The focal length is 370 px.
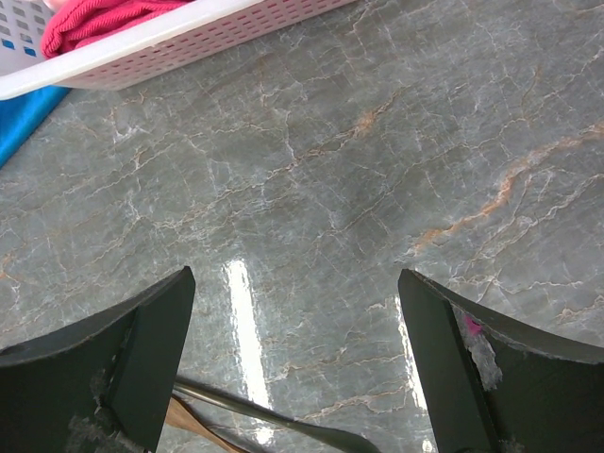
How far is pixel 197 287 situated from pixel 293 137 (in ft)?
0.483

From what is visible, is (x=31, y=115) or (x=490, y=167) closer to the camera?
(x=490, y=167)

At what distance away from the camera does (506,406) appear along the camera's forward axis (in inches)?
2.91

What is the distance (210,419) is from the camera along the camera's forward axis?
1.007ft

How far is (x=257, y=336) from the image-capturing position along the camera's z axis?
0.983ft

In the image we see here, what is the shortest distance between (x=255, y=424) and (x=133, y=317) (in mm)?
245

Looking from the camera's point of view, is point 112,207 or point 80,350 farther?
point 112,207

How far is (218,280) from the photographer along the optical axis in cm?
30.6

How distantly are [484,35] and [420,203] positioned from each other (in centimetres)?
13.1

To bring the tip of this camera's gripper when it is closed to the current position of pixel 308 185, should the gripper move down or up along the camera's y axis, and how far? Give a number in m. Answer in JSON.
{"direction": "up", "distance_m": 0.054}

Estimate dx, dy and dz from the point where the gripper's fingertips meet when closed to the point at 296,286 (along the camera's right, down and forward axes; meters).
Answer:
(-0.001, 0.026, 0.145)

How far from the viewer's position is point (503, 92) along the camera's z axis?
0.871 ft

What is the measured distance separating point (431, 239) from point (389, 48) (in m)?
0.149

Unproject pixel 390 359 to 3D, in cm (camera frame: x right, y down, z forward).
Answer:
(6.9, 10.0, 28.0)

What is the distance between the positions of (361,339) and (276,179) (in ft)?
0.466

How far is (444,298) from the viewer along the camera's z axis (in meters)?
0.108

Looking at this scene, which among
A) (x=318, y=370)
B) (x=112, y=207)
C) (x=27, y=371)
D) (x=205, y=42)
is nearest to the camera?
(x=27, y=371)

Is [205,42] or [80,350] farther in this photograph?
[205,42]

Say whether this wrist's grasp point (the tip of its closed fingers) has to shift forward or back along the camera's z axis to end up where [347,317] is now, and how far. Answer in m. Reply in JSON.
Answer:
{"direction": "forward", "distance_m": 0.137}

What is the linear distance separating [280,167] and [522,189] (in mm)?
180

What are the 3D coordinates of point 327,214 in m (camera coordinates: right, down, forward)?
(0.021, -0.010, 0.289)

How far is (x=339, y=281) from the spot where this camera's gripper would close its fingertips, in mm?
144

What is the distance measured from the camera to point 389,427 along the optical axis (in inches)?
11.04

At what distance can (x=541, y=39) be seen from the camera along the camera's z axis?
0.261 metres

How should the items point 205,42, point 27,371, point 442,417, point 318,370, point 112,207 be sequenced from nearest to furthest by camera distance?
1. point 27,371
2. point 442,417
3. point 205,42
4. point 318,370
5. point 112,207

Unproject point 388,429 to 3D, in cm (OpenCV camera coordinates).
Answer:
(6.8, 15.5, 28.1)

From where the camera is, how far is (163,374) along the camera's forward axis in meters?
0.117
